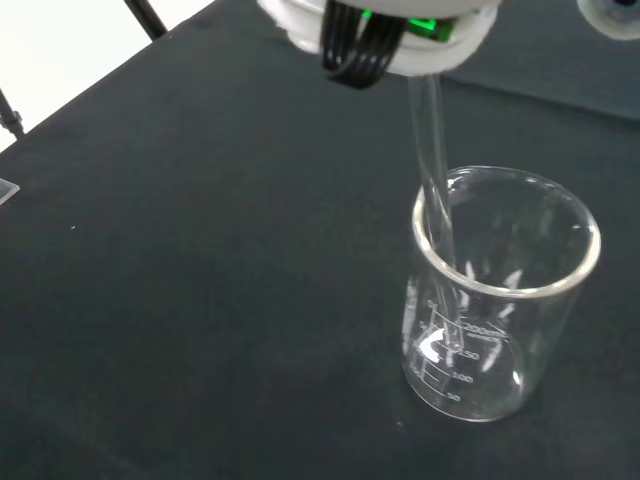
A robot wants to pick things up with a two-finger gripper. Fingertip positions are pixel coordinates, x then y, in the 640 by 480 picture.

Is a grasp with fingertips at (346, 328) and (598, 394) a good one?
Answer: No

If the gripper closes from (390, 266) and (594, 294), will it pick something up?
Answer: Yes

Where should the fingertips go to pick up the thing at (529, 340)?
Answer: [[382, 246], [607, 305]]

